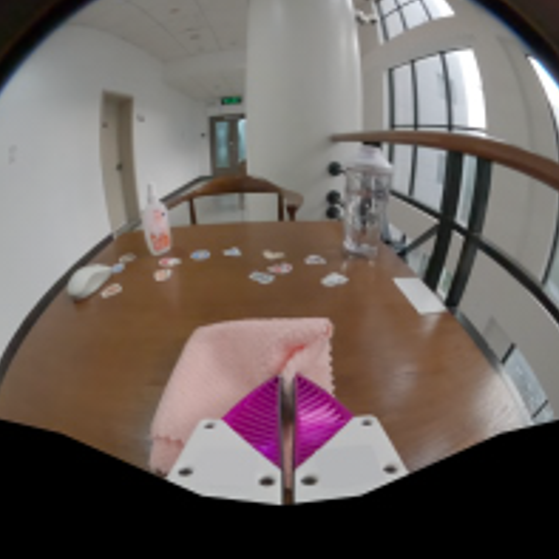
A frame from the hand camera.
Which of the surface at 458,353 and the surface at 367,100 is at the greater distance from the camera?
The surface at 367,100.
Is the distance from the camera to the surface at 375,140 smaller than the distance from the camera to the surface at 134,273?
No.
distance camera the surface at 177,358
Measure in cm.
25.2 centimetres.
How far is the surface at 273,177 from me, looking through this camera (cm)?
156.5 centimetres.
